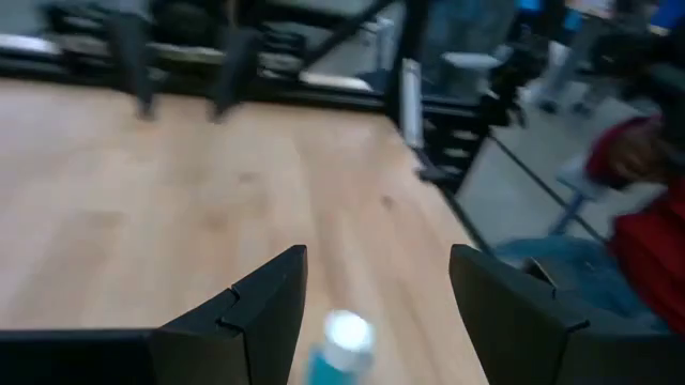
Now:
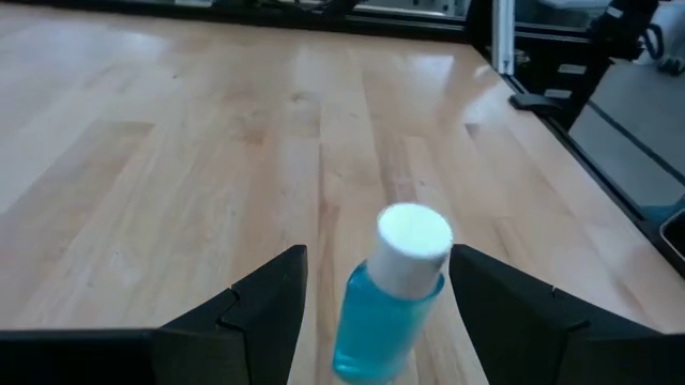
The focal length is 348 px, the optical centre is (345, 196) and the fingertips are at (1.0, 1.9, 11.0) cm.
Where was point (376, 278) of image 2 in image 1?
[330, 363]
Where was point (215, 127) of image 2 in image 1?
[179, 213]
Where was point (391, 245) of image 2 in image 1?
[337, 344]
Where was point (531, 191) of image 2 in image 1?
[429, 256]
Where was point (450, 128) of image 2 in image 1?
[371, 202]
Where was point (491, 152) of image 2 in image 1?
[402, 222]
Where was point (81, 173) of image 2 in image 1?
[69, 266]
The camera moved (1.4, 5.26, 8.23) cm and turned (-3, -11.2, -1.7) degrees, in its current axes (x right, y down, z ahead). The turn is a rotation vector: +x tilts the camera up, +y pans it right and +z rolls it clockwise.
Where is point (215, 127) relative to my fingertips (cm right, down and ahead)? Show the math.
In image 1: (179, 213)
Lens distortion: small
With the camera's turn undone = (179, 213) rotated by (3, 11.2, 1.7) degrees = (256, 191)
Shift in y = 191 − 127 = 64 px
Pixels from centre = 191 − 196 = -5 px
Depth = (focal length × move down − pixels from centre × move ahead) / shift = (348 × 5.26 − (-5) × 8.23) / 64 = (1830.48 − (-41.15)) / 64 = 1871.63 / 64 = 29.2 cm
Right of the camera = (x − centre x) × depth / focal length = (215 − 345) × 29.2 / 348 = -10.9 cm
Down from the camera = (y − centre y) × depth / focal length = (127 − 196) × 29.2 / 348 = -5.8 cm
From the fingertips = (right, down, depth) − fingertips = (-10.9, -5.8, 29.2) − (1.0, 1.9, 11.0) = (-11.9, -7.7, 18.2) cm
Is that point where the fingertips would close? no
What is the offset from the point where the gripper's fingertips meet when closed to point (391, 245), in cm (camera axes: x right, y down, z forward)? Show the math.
In image 1: (337, 344)
Lens distortion: small
With the camera's turn undone = (337, 344) rotated by (3, 11.2, 1.7) degrees = (401, 325)
Shift in y = 325 − 245 = 80 px
Pixels from centre = 325 − 196 = 129 px
Depth = (focal length × move down − pixels from centre × move ahead) / shift = (348 × 5.26 − 129 × 8.23) / 80 = (1830.48 − 1061.67) / 80 = 768.81 / 80 = 9.6 cm
Right of the camera = (x − centre x) × depth / focal length = (391 − 345) × 9.6 / 348 = 1.3 cm
Down from the camera = (y − centre y) × depth / focal length = (245 − 196) × 9.6 / 348 = 1.4 cm
From the fingertips = (right, down, depth) − fingertips = (1.3, 1.4, 9.6) − (1.0, 1.9, 11.0) = (0.3, -0.5, -1.4) cm
Is that point where the fingertips would close? yes
